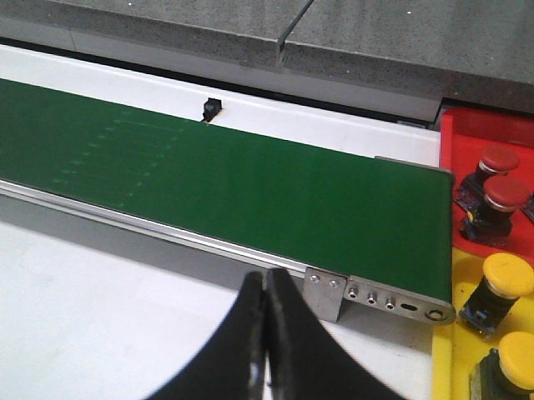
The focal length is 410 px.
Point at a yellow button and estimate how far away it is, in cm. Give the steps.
Position in the image: (506, 271)
Edges: (508, 254), (508, 296)
Span in the image = 296 - 254 = 42 px
Real span ≈ 3.4 cm
Distance from the camera = focal length × real span / span in the image = 410 × 3.4 / 42 = 33.2 cm
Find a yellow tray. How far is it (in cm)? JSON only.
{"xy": [459, 347], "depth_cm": 34.9}
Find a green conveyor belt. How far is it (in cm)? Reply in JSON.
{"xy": [370, 218], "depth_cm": 36.1}
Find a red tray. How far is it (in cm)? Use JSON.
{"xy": [468, 129], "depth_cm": 55.0}
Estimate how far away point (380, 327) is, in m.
0.365
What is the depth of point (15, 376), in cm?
33.1
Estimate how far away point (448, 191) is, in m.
0.388
